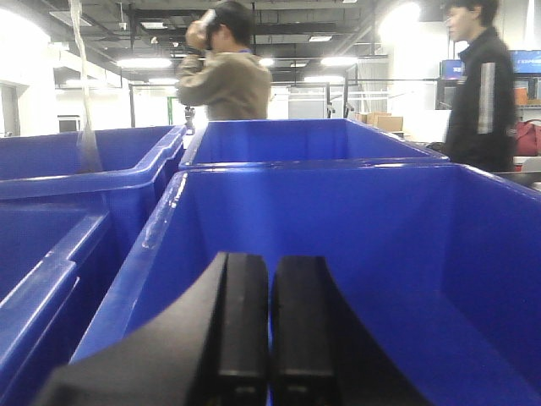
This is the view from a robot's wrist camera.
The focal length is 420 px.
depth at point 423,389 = 38 cm.
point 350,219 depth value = 52 cm.
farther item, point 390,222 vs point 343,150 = Point 343,150.
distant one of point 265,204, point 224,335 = Point 265,204.
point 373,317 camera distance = 49 cm.
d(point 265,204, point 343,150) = 53 cm.
